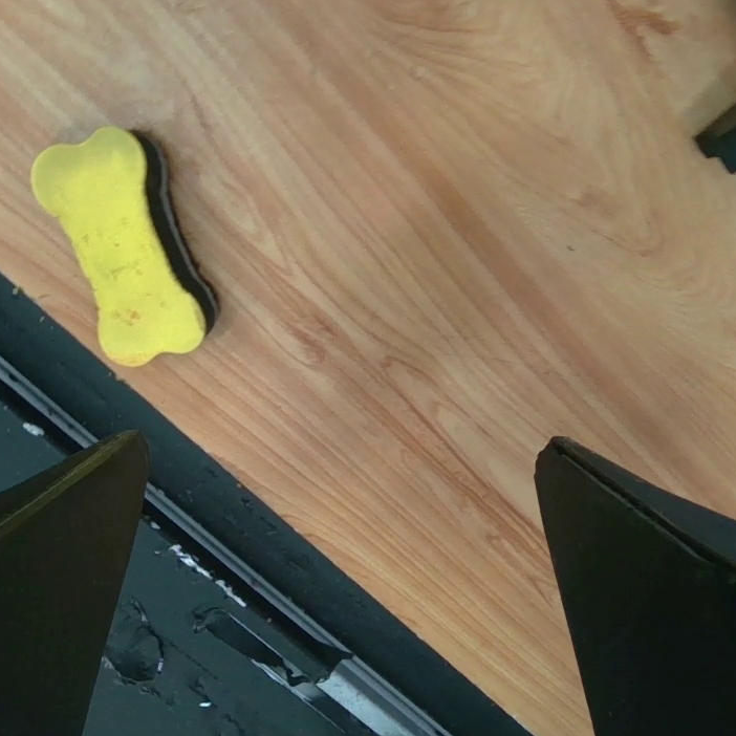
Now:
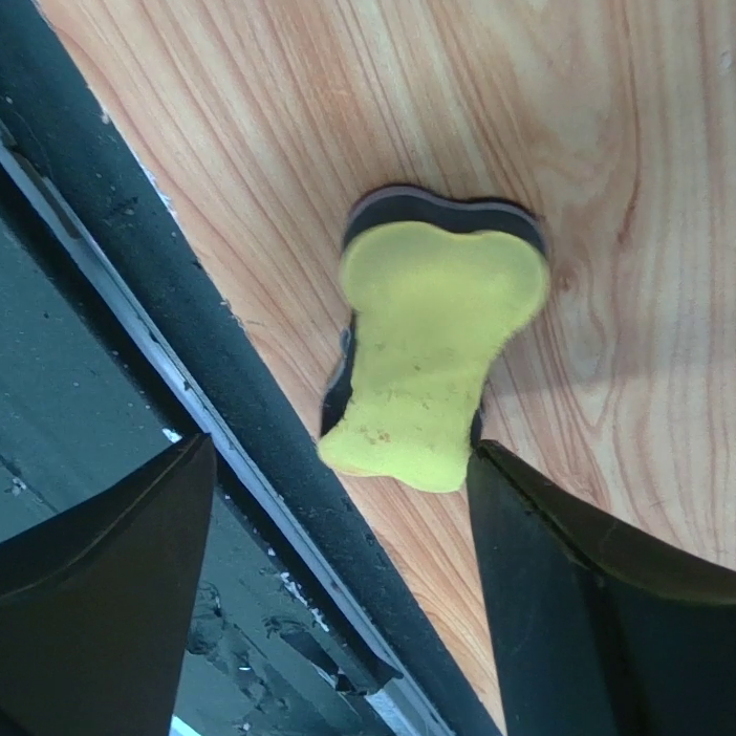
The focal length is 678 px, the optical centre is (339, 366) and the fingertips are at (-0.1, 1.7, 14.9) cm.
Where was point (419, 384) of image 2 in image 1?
[125, 256]
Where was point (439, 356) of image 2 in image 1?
[122, 228]
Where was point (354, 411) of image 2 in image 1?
[95, 296]
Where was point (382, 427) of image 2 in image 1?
[127, 306]
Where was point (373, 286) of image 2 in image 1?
[57, 196]
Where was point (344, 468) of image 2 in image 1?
[129, 359]
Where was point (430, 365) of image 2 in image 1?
[121, 238]
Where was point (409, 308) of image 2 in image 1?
[85, 202]
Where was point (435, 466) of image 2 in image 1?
[178, 321]
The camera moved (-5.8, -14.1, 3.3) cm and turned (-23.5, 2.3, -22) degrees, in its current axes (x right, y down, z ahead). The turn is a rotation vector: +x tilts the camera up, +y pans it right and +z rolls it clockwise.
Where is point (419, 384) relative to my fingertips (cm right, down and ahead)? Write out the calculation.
Match in image 1: (125, 256)
Lens distortion: small
Corrected for the turn = (125, 256) rotated by (23.5, -2.3, 22) degrees = (179, -169)
Disparity in y = -169 - 384 = -553 px
Pixels from centre = -169 - 366 = -535 px
Depth = (focal length * move down - pixels from centre * move ahead) / disparity = (678 * (-14.1) - (-535) * 3.3) / (-553) = (-9559.8 - (-1765.5)) / (-553) = -7794.3 / (-553) = 14.1 cm
Right of the camera = (x - centre x) * depth / focal length = (419 - 339) * 14.1 / 678 = 1.7 cm
Down from the camera = (y - centre y) * depth / focal length = (384 - 366) * 14.1 / 678 = 0.4 cm
Offset = (right, down, depth) - fingertips = (1.7, 0.4, 14.1) - (-0.1, 1.7, 14.9) = (1.8, -1.3, -0.8) cm
Between the fingers? maybe
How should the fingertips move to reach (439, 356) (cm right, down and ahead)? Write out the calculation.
Match in image 1: (122, 228)
Lens distortion: small
Corrected for the turn = (122, 228) rotated by (23.5, -2.3, 22) degrees = (185, -210)
Disparity in y = -210 - 356 = -566 px
Pixels from centre = -210 - 366 = -576 px
Depth = (focal length * move down - pixels from centre * move ahead) / disparity = (678 * (-14.1) - (-576) * 3.3) / (-566) = (-9559.8 - (-1900.8)) / (-566) = -7659 / (-566) = 13.5 cm
Right of the camera = (x - centre x) * depth / focal length = (439 - 339) * 13.5 / 678 = 2.0 cm
Down from the camera = (y - centre y) * depth / focal length = (356 - 366) * 13.5 / 678 = -0.2 cm
Offset = (right, down, depth) - fingertips = (2.0, -0.2, 13.5) - (-0.1, 1.7, 14.9) = (2.1, -1.9, -1.4) cm
Between the fingers? no
